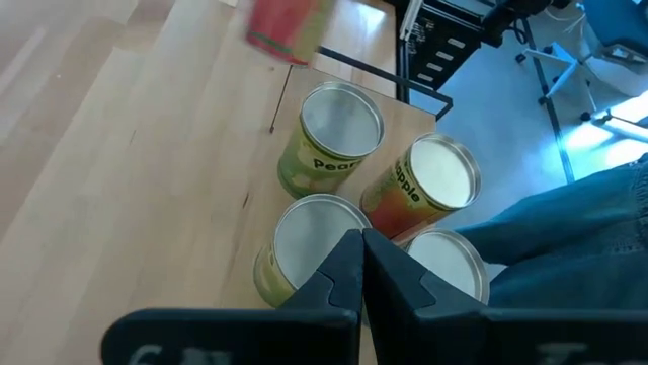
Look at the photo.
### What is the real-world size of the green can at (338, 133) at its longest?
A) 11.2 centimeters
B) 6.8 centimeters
A)

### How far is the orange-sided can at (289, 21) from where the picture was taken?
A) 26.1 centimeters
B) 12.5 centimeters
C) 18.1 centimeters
A)

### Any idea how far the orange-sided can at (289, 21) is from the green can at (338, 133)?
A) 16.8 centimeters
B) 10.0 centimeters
B)

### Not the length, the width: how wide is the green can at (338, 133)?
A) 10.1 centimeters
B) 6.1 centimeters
B)

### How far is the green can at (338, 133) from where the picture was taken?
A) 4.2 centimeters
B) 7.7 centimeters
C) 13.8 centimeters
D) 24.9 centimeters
D)

